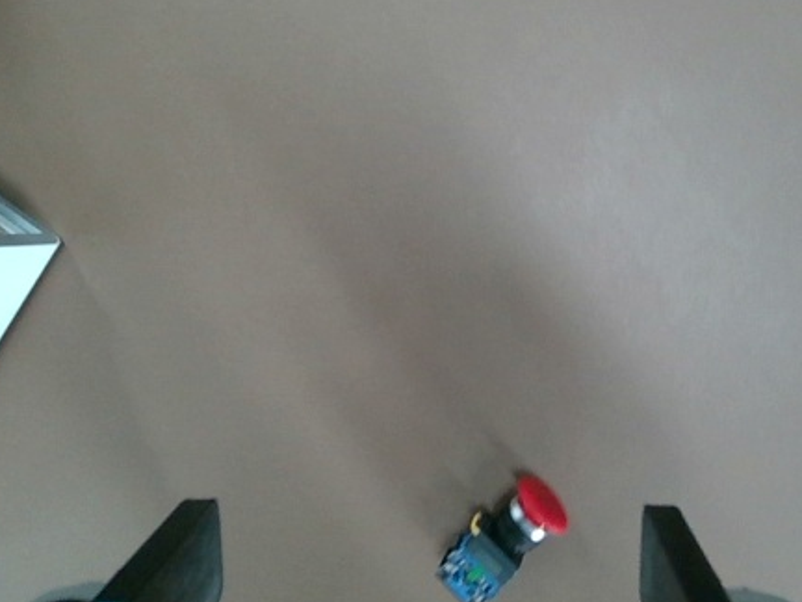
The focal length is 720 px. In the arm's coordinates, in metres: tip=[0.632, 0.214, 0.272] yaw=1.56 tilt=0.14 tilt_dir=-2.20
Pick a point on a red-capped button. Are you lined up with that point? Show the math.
Red-capped button: at (541, 500)
Where the gripper would land: (516, 343)
Error right in the image: about 0.015 m
Error up in the image: about -0.089 m
Image right, in the arm's axes = (cos(yaw), sin(yaw)) = (cos(1.56), sin(1.56)) = (0.011, 1.000)
Image up, in the arm's axes = (-sin(yaw), cos(yaw)) = (-1.000, 0.011)
Move = error right * image right + error up * image up = 0.015 * (0.011, 1.000) + (-0.089) * (-1.000, 0.011) = (0.089, 0.014) m
New position = tip + move = (0.632, 0.214) + (0.089, 0.014) = (0.721, 0.228) m
Distance to move = sqrt(0.089^2 + 0.014^2) = 0.090 m
Lined up (within 0.02 m)? 0.090 >= 0.02, so no
